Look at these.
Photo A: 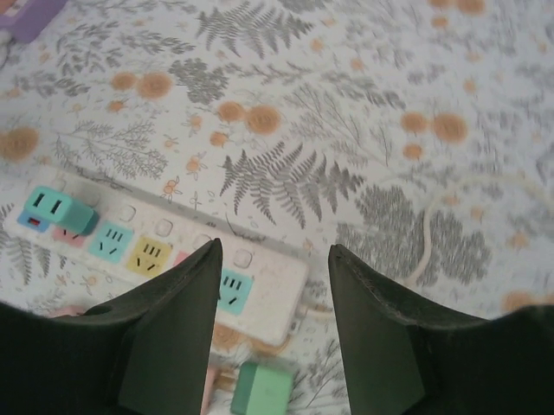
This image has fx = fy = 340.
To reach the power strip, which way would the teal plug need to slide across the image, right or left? left
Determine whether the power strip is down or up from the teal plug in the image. up
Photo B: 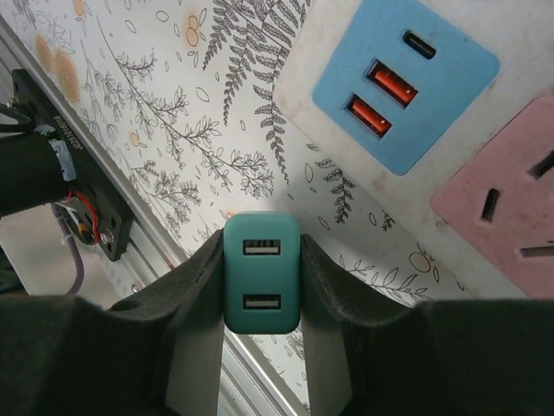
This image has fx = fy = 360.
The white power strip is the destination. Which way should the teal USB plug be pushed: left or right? right
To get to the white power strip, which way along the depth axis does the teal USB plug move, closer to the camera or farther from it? closer
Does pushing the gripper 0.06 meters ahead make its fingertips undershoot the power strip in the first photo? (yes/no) yes
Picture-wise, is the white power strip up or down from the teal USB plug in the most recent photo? up
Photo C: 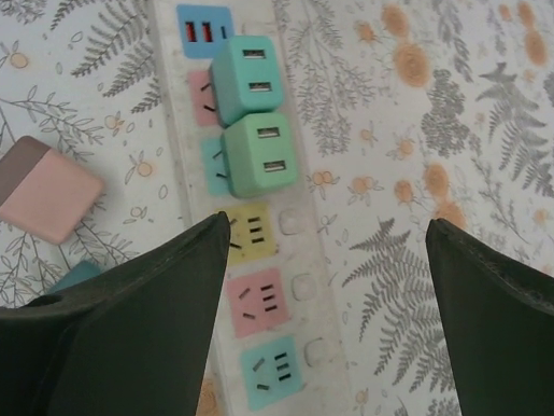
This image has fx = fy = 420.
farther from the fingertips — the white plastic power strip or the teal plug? the white plastic power strip
